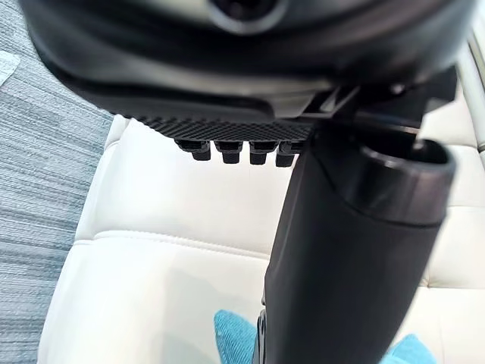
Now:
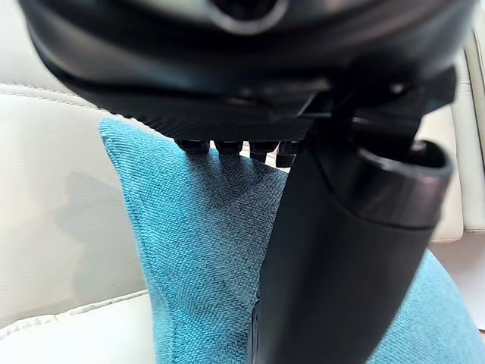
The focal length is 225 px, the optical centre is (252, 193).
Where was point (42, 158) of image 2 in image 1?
[178, 299]
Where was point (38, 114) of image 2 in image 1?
[182, 266]
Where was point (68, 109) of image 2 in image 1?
[199, 260]
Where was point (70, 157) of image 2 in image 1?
[194, 297]
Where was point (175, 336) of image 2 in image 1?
out of view
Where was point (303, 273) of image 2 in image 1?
on the gripper
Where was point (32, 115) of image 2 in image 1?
[178, 267]
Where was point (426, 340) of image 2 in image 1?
out of view
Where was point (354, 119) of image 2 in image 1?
on the gripper
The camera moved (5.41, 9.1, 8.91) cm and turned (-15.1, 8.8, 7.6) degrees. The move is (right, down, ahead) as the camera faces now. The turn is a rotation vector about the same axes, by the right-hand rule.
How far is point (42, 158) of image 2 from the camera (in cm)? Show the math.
Match in image 1: (178, 299)
Lens distortion: small
Without the rotation = (178, 299) rotated by (15.1, -8.8, -7.6) degrees = (157, 248)
Disparity in x = 157 - 42 = 115 px
Pixels from centre = 157 - 252 = -95 px
Depth = (focal length · move right - pixels from centre · move ahead) / disparity = (225 · 5.41 - (-95) · 8.91) / 115 = (1217.25 - (-846.45)) / 115 = 2063.7 / 115 = 17.9 cm
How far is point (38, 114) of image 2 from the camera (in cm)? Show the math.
Match in image 1: (182, 266)
Lens distortion: small
Without the rotation = (182, 266) rotated by (15.1, -8.8, -7.6) degrees = (154, 217)
Disparity in x = 154 - 38 = 116 px
Pixels from centre = 154 - 252 = -98 px
Depth = (focal length · move right - pixels from centre · move ahead) / disparity = (225 · 5.41 - (-98) · 8.91) / 116 = (1217.25 - (-873.18)) / 116 = 2090.43 / 116 = 18.0 cm
